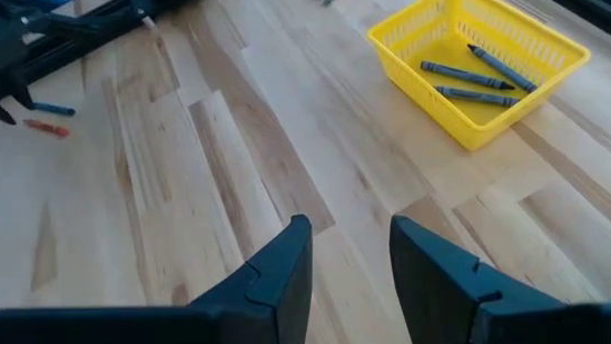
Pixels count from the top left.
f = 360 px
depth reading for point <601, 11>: 33.0 cm.
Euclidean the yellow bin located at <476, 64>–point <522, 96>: 5.8 cm.
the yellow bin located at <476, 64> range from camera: 35.4 cm.
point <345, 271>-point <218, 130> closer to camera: Point <345, 271>.
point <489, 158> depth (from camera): 30.7 cm.
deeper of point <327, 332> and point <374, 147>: Point <374, 147>.
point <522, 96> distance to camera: 32.2 cm.
